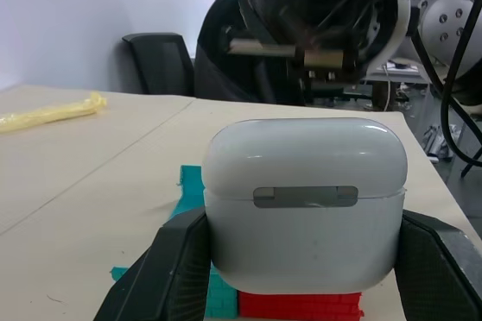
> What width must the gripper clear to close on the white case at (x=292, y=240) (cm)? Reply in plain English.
In reality, the white case at (x=292, y=240) is 5.0 centimetres wide.
